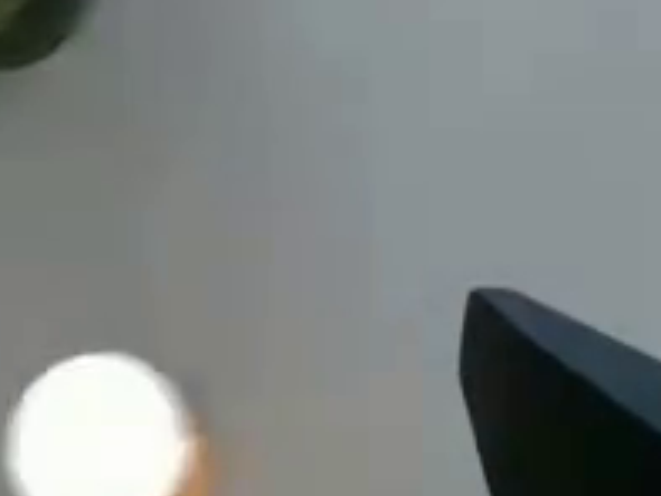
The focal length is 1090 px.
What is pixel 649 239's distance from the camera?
0.350 m

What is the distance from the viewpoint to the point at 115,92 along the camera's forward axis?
15.14 inches

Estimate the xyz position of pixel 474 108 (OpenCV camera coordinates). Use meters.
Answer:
(0.045, -0.046, 0.369)

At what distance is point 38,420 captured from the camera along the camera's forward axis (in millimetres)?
278

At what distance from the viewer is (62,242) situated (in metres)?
0.368

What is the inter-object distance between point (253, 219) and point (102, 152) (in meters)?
0.061

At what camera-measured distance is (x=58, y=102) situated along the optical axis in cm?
38.6

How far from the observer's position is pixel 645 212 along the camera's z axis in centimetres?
35.3

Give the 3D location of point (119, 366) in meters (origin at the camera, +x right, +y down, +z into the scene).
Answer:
(-0.056, 0.031, 0.283)

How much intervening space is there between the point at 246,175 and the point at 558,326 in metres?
0.275

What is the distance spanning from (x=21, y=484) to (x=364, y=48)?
190 millimetres

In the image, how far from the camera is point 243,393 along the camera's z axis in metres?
0.346

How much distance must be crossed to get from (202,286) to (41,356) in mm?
58

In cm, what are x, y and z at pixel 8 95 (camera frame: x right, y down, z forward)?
(-11.9, -5.6, 38.9)

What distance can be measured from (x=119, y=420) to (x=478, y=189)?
14.4 centimetres

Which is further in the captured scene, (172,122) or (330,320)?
(172,122)

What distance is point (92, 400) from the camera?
0.919 ft

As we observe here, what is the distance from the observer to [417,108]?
371 mm
